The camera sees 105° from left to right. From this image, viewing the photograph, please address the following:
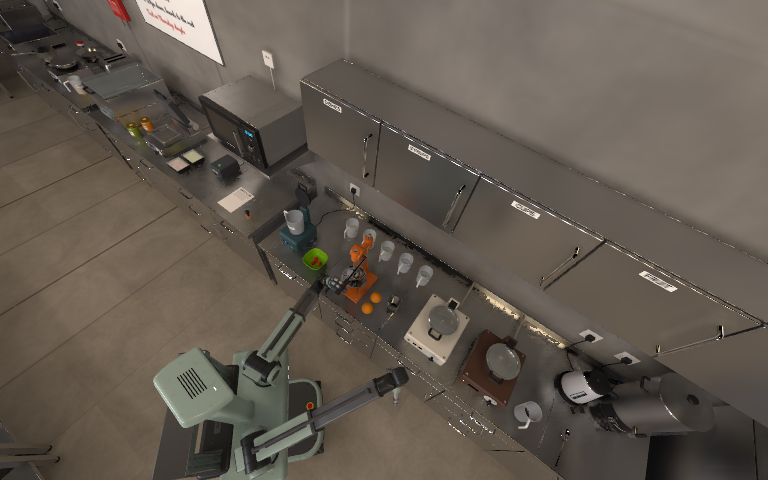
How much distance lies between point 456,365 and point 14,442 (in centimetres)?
268.6

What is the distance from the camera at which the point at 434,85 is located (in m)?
1.27

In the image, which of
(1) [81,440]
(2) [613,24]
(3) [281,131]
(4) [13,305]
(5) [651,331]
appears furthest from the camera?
(4) [13,305]

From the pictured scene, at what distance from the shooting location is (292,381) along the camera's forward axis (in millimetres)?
2111

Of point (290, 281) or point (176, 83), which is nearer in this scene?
point (290, 281)

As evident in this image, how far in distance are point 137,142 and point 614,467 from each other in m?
3.84

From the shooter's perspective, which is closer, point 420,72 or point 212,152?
point 420,72

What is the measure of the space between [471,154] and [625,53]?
1.664 ft

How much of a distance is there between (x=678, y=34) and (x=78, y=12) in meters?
4.76

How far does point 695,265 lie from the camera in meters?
0.94

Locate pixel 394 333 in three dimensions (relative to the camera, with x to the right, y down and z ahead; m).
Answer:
(0.062, 0.556, 1.760)

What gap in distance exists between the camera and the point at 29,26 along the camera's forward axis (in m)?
3.04

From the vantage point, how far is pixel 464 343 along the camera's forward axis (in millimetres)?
1772

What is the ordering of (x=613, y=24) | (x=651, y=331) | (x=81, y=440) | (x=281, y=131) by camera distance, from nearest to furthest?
(x=613, y=24) → (x=651, y=331) → (x=281, y=131) → (x=81, y=440)

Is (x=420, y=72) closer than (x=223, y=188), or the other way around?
(x=420, y=72)

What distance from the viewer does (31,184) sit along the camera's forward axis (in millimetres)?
3122

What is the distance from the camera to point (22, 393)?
2113 millimetres

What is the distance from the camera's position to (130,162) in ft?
9.62

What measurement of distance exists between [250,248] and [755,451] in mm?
2907

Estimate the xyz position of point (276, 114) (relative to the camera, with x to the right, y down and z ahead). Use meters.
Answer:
(-0.638, -0.745, 1.759)

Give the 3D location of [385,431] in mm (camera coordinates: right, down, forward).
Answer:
(11, 1436, 2221)

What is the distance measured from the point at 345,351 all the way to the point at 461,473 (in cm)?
121.0

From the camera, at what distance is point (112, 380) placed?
2.22 m
